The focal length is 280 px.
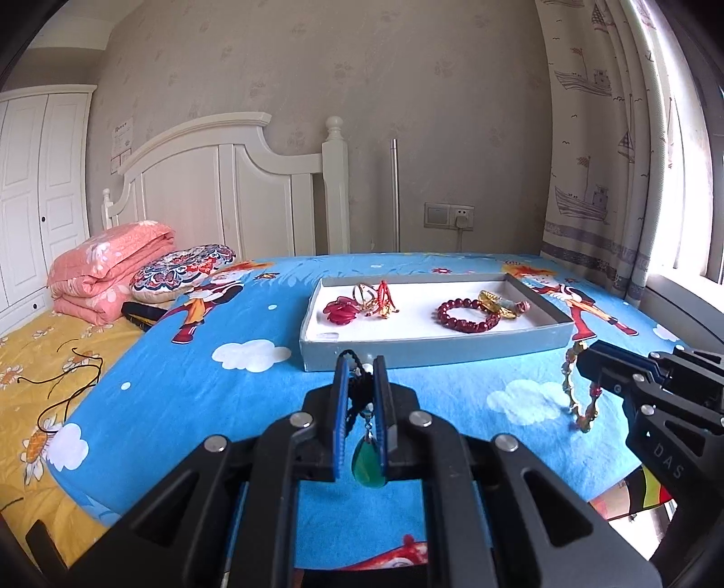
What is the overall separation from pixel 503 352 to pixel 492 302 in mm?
91

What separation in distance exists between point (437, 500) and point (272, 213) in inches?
40.90

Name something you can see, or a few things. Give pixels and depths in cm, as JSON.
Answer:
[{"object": "grey tray", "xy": [453, 351], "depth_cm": 24.3}, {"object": "blue blanket", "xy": [226, 398], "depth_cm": 20.9}, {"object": "green pendant", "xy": [368, 466], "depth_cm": 9.0}]

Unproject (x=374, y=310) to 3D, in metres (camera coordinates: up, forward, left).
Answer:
(-0.015, 0.350, -0.017)

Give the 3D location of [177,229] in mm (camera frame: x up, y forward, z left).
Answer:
(313, 1055, 845)

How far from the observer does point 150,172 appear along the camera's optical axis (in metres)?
0.973

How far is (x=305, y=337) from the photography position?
244 millimetres

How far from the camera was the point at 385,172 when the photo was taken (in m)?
0.890

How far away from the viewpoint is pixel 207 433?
0.561 feet

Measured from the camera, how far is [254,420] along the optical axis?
0.190 metres

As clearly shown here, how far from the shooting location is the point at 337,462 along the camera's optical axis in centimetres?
6.1

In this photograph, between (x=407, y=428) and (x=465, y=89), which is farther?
(x=465, y=89)

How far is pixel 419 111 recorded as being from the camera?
0.790 meters

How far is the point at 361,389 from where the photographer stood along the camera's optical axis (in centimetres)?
11.1

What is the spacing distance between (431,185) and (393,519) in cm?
94.3

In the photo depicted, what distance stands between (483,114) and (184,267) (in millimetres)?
1080

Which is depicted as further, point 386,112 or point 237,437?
point 386,112

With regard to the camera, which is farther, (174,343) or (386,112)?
(386,112)
